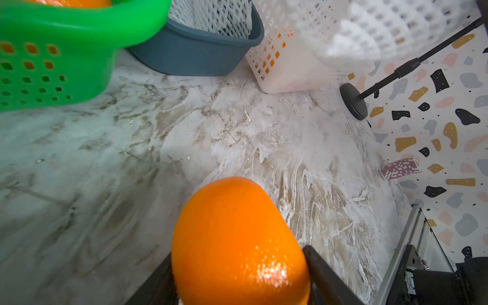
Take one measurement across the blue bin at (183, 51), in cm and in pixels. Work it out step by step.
True size ≈ 13.8 cm
Edges: (135, 56), (263, 36)
Apparent size = √((263 − 135)² + (56 − 36)²) = 130 px
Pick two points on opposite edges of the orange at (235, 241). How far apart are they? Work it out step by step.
True size ≈ 5.6 cm
Edges: (172, 241), (296, 241)
Apparent size = 296 − 172 = 124 px
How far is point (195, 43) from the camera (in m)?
0.153
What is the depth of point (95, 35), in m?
0.070
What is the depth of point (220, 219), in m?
0.072
